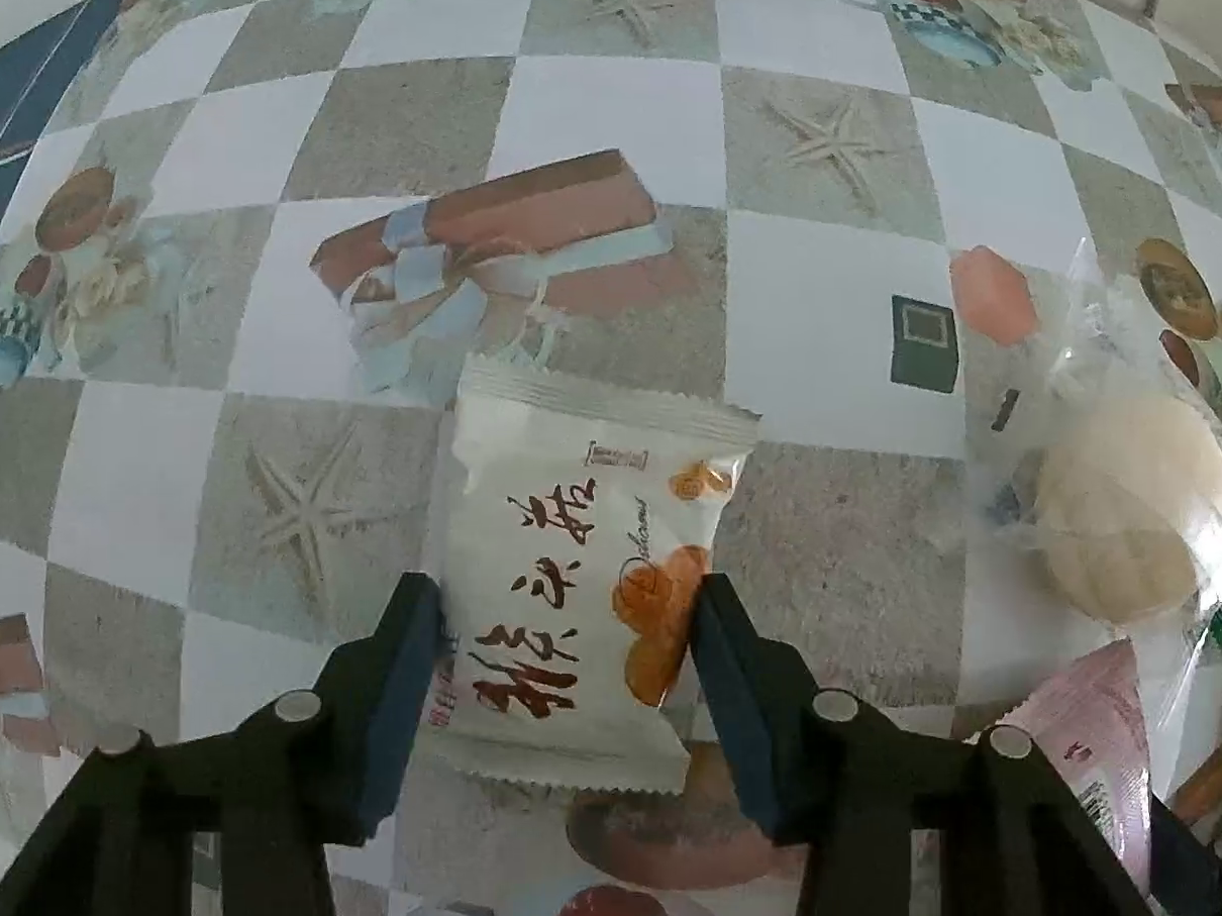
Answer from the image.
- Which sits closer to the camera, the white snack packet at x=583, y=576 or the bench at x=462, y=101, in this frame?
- the white snack packet
